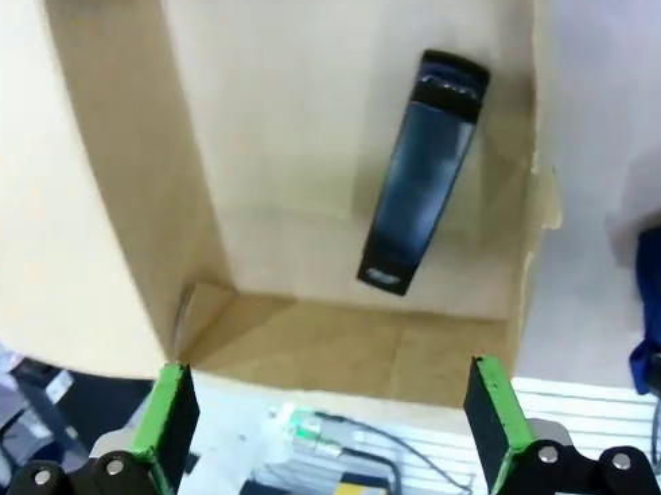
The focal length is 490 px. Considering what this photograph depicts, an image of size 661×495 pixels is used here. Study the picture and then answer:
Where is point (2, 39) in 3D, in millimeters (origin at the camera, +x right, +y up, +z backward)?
(-146, 95, -172)

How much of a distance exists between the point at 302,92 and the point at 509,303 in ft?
0.536

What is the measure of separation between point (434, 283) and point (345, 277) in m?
0.054

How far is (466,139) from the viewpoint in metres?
0.204

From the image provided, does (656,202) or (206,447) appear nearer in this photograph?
(656,202)

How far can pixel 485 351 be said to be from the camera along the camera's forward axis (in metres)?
0.260

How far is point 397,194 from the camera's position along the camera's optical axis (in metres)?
0.224

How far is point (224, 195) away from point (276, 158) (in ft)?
0.151

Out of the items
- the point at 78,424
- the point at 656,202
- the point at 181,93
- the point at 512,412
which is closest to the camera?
the point at 512,412

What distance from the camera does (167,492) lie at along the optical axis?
0.346 ft

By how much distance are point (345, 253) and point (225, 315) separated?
87 mm

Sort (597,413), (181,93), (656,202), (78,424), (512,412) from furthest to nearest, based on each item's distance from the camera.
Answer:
(78,424), (597,413), (181,93), (656,202), (512,412)

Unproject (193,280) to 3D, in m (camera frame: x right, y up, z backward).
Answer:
(-0.081, -0.020, -0.283)

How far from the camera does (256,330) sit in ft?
0.957

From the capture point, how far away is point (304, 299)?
0.315m

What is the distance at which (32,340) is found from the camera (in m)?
0.286

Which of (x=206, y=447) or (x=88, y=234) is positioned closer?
(x=88, y=234)

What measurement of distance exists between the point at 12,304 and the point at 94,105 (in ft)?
0.533

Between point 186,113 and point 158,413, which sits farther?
point 186,113

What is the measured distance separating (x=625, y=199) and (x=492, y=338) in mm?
107

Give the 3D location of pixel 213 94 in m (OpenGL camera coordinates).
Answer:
(-0.063, 0.083, -0.254)

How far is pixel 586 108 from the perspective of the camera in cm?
20.3

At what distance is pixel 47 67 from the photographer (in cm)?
17.5
